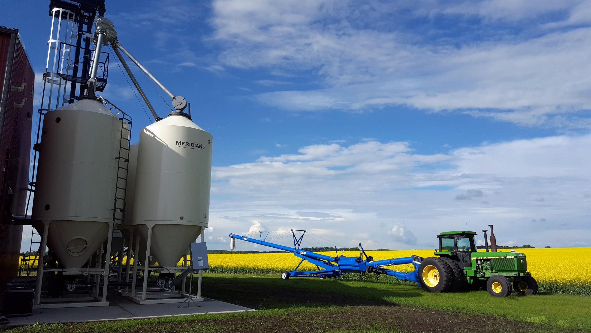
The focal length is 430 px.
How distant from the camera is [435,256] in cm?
1900

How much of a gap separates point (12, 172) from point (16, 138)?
3.90 ft

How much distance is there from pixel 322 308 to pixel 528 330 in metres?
5.47

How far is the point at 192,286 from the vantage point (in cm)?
1944

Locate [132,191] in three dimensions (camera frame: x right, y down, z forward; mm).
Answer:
(-6293, 950, 16438)

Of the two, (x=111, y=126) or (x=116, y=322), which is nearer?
(x=116, y=322)

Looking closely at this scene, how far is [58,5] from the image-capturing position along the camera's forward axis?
730 inches

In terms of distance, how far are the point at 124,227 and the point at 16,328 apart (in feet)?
20.6

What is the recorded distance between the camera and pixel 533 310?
41.1 feet

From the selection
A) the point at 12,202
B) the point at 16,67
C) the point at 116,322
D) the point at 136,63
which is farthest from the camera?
the point at 136,63

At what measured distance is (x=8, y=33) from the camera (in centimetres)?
1157

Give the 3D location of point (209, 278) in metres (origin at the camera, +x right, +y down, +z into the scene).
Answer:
(-5.21, 6.78, 25.89)

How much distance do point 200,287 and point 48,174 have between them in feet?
19.3

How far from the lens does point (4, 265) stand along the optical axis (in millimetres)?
15625

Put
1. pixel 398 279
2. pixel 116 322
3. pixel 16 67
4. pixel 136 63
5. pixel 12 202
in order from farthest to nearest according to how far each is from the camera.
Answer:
pixel 398 279
pixel 136 63
pixel 12 202
pixel 16 67
pixel 116 322

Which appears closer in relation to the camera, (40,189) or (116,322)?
(116,322)

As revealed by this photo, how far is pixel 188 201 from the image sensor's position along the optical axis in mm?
13938

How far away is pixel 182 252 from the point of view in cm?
1429

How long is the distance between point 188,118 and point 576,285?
17997 mm

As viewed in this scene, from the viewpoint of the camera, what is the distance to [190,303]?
13508 millimetres

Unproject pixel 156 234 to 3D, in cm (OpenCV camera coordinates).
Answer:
(-447, 218, 1366)

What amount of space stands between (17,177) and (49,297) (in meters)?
5.02

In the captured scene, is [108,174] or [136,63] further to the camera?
[136,63]
